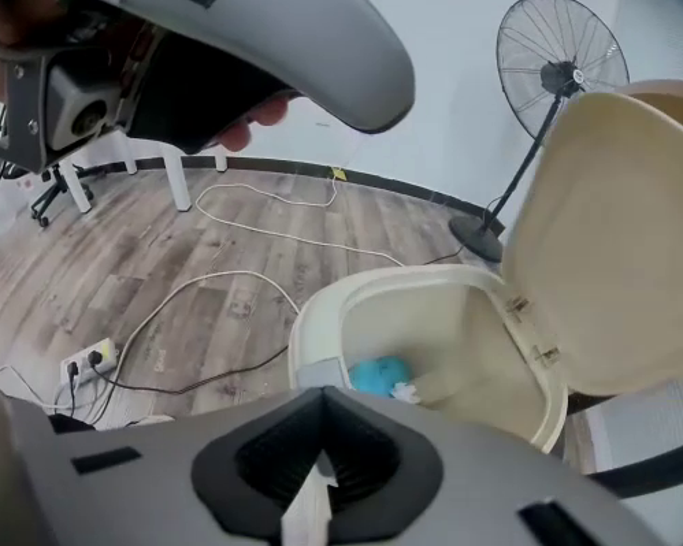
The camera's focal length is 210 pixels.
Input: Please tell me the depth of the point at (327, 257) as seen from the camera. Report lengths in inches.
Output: approx. 32.7 inches
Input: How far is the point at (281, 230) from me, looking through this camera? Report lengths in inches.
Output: approx. 35.2 inches
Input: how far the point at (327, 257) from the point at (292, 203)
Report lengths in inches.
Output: approx. 17.6 inches
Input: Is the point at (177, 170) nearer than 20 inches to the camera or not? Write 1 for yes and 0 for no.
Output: 0
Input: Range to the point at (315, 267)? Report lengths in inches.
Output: approx. 30.7 inches
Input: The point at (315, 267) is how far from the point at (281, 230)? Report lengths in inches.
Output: approx. 10.5 inches
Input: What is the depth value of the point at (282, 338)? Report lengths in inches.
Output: approx. 21.9 inches
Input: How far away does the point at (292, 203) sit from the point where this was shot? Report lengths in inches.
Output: approx. 42.2 inches
